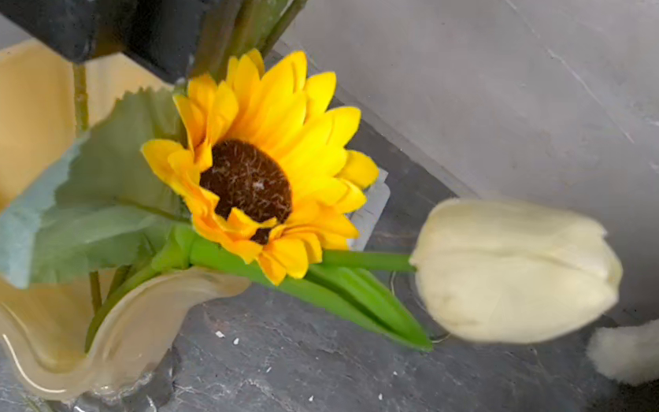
Measured from the camera, the spot at (480,290) is 13 centimeters away.
Relative to the camera, the spot at (552,79) sits at a depth of 48 centimeters.
Along the camera's viewing axis, the spot at (248,131) is 17 centimeters out.
Between the spot at (497,145) and the spot at (180,41), the more distant from the lens is the spot at (497,145).
The camera is separated from the spot at (35,28) by 10 centimeters.
The range from the camera to the spot at (515,316) is 13 centimeters.
The real-world distance between the spot at (497,145) and the spot at (515,316) is approximately 43 centimeters.
